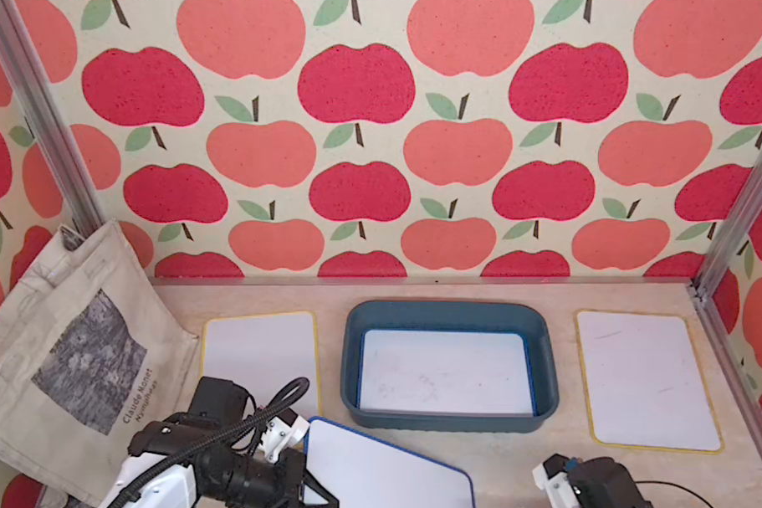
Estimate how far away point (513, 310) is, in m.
1.10
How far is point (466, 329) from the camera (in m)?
1.15
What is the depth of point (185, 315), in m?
1.17
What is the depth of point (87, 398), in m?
0.92
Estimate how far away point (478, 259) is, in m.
1.24
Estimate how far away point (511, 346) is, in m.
1.11
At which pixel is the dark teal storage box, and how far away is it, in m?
(530, 317), 1.086 m
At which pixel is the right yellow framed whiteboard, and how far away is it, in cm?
(646, 387), 106.8 cm
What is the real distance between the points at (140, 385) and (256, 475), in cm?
39.8
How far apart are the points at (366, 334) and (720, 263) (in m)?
0.72
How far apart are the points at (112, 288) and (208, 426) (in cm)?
36.7
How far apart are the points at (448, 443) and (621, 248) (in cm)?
55.5
